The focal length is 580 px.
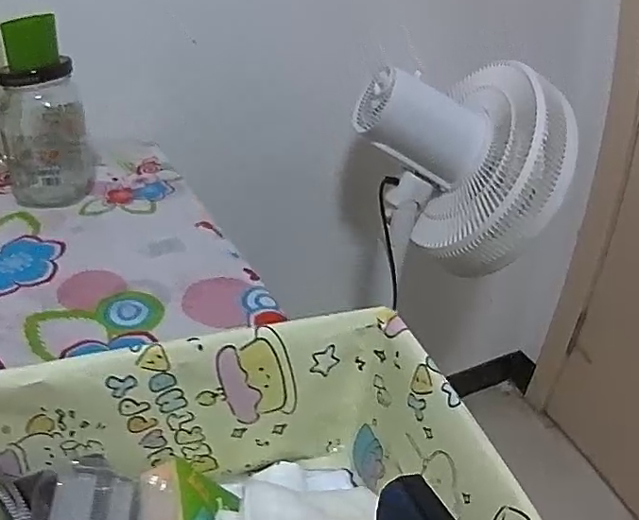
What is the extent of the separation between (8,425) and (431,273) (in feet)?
3.025

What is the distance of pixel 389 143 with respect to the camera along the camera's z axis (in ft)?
2.231

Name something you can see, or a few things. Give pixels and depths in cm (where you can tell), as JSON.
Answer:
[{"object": "clear glass jar", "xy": [46, 144]}, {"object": "pale yellow fabric bin", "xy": [250, 398], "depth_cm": 23.6}, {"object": "worktop", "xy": [61, 275], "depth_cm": 41.9}]

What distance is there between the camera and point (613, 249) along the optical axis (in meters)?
1.090

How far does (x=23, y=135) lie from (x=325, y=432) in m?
0.400

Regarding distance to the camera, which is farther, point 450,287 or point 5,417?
point 450,287

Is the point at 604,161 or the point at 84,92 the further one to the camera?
the point at 604,161

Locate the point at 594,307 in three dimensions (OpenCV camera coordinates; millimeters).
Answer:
(603, 84, 1158)

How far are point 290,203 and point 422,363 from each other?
2.057 feet

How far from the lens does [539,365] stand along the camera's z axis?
52.28 inches

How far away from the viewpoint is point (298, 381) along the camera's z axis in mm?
241

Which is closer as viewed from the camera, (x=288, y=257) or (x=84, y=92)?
(x=84, y=92)

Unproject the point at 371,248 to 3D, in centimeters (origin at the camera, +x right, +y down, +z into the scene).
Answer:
(8.5, -2.0, 95.0)

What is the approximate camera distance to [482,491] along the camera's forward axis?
7.17 inches

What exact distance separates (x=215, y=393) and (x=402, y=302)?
0.852 m

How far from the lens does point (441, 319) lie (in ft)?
3.747

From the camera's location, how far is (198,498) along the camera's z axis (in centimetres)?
20.3

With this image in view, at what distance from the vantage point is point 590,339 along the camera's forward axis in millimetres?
1180
